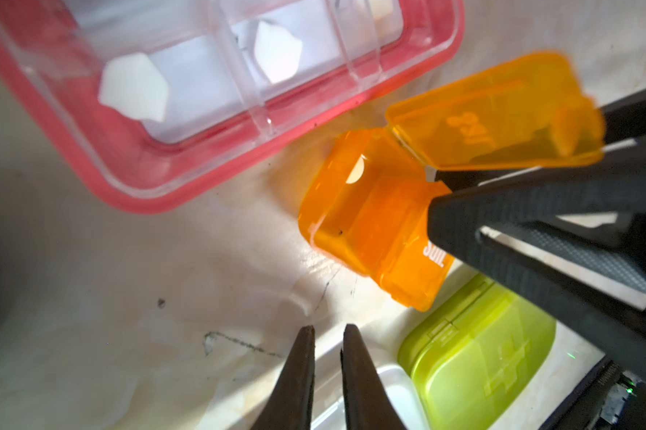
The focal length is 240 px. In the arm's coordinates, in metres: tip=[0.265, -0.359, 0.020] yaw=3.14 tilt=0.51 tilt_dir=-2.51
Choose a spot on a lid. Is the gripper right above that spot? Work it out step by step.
Lid: pixel (474, 353)
Going straight down, the gripper lands at: (317, 333)
Offset right in the picture ≈ 0.071 m
Offset up in the picture ≈ -0.019 m
Picture right, in the arm's axes = (cos(yaw), sin(yaw)) = (cos(3.14), sin(3.14)) = (-1.000, 0.002)
Picture up, in the arm's axes = (-sin(yaw), cos(yaw)) = (-0.002, -1.000)
Move = offset right × picture right + offset up × picture up = 0.071 × (-1.000, 0.002) + (-0.019) × (-0.002, -1.000) = (-0.071, 0.019) m
Goal = tip + move = (0.265, -0.359) + (-0.071, 0.019) = (0.194, -0.340) m
Distance to move = √((-0.071)² + 0.019²) = 0.073 m
Lined up (within 0.02 m)? 0.073 ≥ 0.02, so no
